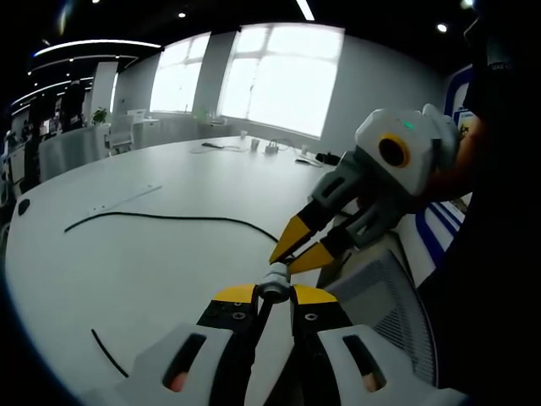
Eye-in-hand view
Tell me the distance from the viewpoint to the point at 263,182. 80.2cm
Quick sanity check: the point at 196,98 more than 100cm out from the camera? yes
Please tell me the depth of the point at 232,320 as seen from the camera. 7.0cm
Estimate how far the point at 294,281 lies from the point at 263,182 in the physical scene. 53.5cm
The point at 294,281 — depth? 34.3cm
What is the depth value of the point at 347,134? 216.5cm
